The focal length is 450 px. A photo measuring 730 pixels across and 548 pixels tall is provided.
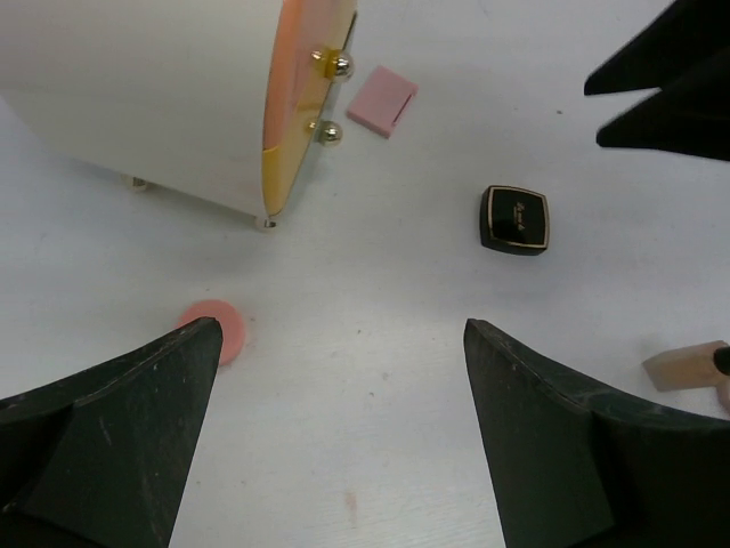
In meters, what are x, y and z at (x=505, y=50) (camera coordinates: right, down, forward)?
(0.183, -0.278, 0.543)

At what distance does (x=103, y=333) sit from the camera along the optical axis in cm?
36.8

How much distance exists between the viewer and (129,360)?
0.104 m

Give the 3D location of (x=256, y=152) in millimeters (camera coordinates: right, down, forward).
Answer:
(-54, -68, 242)

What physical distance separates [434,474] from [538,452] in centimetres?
31.7

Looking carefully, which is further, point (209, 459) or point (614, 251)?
point (614, 251)

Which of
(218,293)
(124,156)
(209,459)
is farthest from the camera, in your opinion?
(218,293)

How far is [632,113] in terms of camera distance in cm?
24.7

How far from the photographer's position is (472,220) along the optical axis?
18.07 inches

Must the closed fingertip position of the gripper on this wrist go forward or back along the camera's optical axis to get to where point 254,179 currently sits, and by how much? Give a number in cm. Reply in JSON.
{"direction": "forward", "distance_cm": 11.1}

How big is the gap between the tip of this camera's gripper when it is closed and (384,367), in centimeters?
25.7

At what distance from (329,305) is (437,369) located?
0.114 m

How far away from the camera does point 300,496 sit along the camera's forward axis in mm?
354

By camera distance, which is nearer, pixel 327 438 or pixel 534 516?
pixel 534 516

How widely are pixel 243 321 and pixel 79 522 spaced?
0.315 metres

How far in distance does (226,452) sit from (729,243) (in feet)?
1.889

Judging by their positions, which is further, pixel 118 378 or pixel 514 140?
pixel 514 140

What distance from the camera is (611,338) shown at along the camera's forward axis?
0.442 m

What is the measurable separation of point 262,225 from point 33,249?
0.195 meters

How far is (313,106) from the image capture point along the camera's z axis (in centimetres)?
31.7

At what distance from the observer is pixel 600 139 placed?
0.868ft

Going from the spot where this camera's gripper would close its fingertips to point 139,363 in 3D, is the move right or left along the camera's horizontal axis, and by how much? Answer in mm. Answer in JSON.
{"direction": "left", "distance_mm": 44}

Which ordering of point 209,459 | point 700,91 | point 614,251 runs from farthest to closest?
point 614,251 > point 209,459 > point 700,91

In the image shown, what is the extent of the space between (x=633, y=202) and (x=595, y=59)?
202mm

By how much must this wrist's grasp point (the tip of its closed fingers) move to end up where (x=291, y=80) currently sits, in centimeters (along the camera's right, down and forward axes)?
(-2.9, -12.0, 8.3)

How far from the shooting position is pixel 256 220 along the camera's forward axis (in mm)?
419

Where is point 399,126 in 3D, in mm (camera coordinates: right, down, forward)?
(47, -164, 481)
